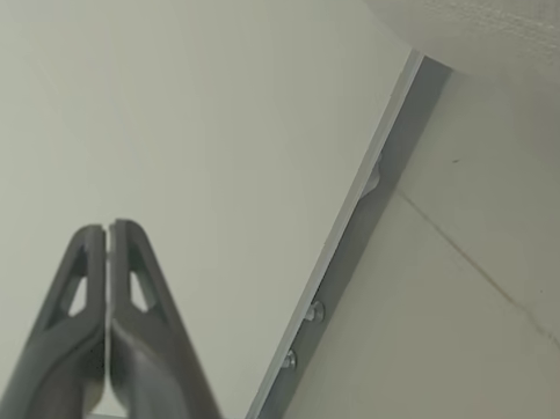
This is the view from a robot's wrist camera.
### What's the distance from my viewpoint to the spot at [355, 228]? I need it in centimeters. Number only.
95.4

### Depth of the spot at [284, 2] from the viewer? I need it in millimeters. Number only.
708

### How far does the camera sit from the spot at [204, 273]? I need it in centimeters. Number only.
86.4

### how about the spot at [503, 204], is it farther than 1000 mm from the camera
no

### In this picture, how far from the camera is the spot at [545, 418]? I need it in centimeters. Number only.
65.7

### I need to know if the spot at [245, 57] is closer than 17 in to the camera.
no

